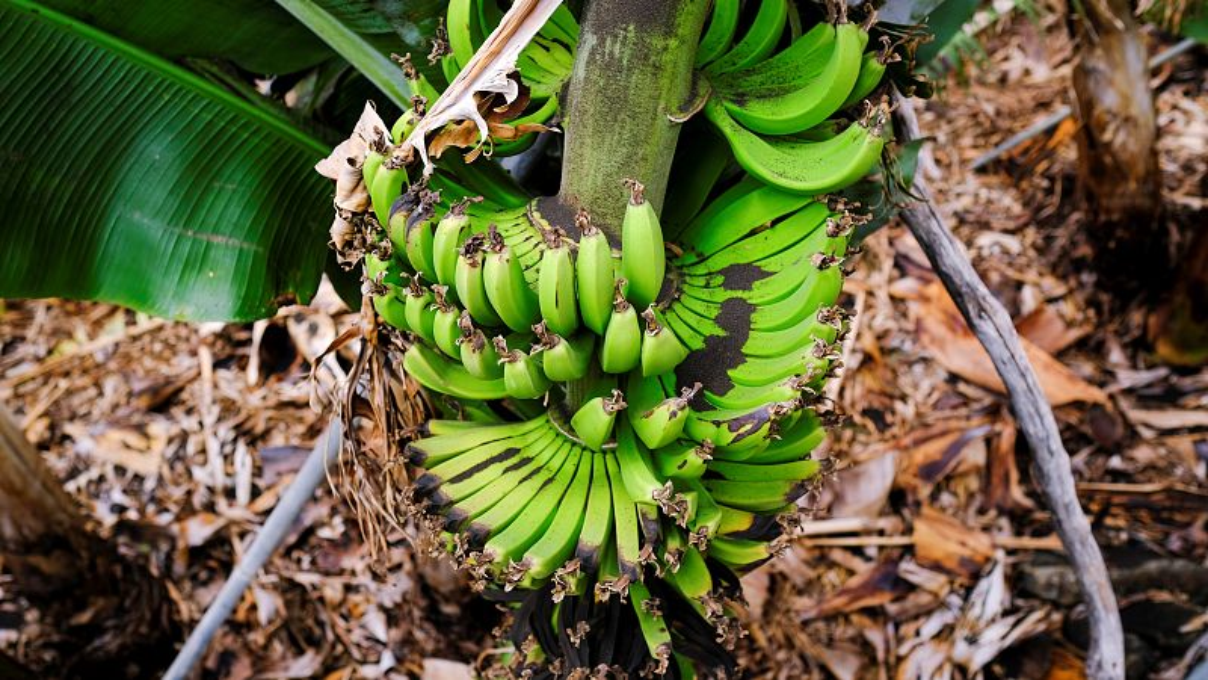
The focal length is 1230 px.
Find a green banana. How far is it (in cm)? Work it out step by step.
Position in the image: (805, 154)
Opposite edges: (730, 147), (879, 157)
Span in the image = √((879 − 730)² + (157 − 147)²) = 149 px
True span ≈ 12.3 cm
Depth = focal length × true span ÷ span in the image = 1230 × 12.3 ÷ 149 = 101.5 cm
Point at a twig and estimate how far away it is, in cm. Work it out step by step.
Position in the image: (1063, 114)
Opposite edges: (970, 168), (1193, 41)
Span in the image = √((1193 − 970)² + (168 − 41)²) = 257 px
True span ≈ 47.2 cm
Depth = focal length × true span ÷ span in the image = 1230 × 47.2 ÷ 257 = 225.9 cm
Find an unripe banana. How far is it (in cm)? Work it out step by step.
Position in the image: (642, 248)
Opposite edges: (637, 182), (645, 306)
Span in the image = √((645 − 637)² + (306 − 182)²) = 124 px
True span ≈ 9.9 cm
Depth = focal length × true span ÷ span in the image = 1230 × 9.9 ÷ 124 = 98.2 cm
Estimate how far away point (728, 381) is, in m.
1.023
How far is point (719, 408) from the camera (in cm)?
101.9
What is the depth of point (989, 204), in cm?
229.4
